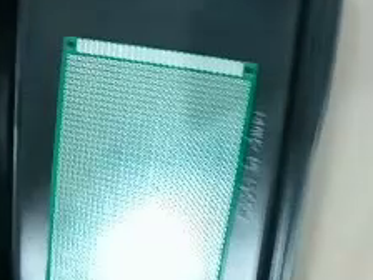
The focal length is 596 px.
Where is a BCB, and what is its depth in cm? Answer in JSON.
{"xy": [152, 184], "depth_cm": 24.9}
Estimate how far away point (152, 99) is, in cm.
23.9
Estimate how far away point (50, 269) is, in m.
0.269
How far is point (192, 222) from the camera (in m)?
0.250
